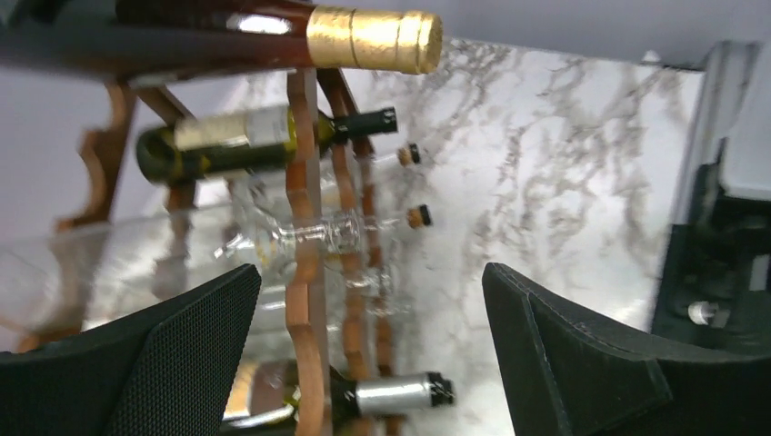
**If a strip of tape covers one side edge of the picture far enough to hide the green bottle near x=234, y=144 but not the gold foil cap near x=360, y=38, which edge is it on: left or right?**
left

**With depth measured from the camera, does `depth(the green bottle near x=234, y=144) < depth(the gold foil cap near x=360, y=38)` hold?**
no

**A robot ignoring depth compares the image sizes of the green bottle near x=234, y=144 and the gold foil cap near x=360, y=38. Would it underestimate or overestimate the true size of the gold foil cap near x=360, y=38 relative to the green bottle near x=234, y=144?**
overestimate

**Would pushing the green bottle near x=234, y=144 toward the gold foil cap near x=360, y=38 send it rightward in this image?**
yes

